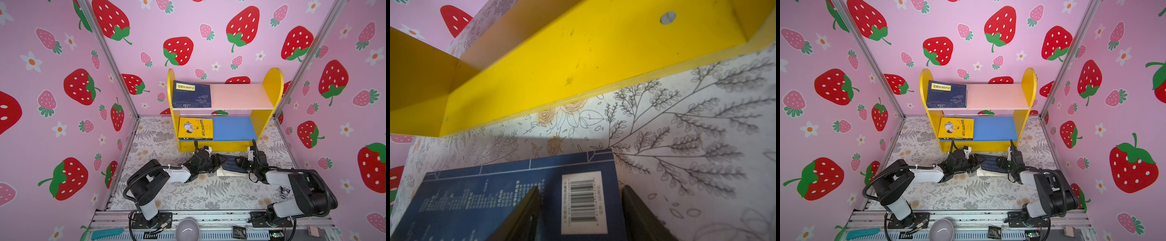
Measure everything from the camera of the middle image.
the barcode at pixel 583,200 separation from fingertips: 0.2 inches
